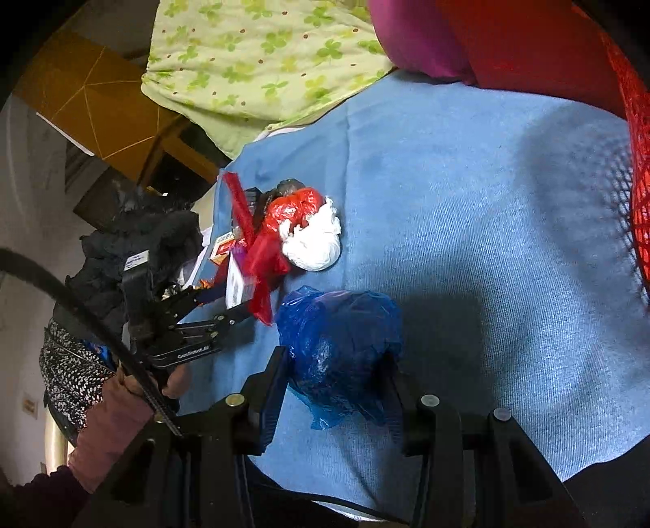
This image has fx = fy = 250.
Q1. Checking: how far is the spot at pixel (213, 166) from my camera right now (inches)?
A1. 37.2 inches

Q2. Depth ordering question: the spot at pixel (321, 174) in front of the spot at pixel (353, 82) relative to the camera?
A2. Yes

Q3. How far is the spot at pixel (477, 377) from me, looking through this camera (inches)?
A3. 4.3 inches

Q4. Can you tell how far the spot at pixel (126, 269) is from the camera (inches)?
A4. 6.5 inches

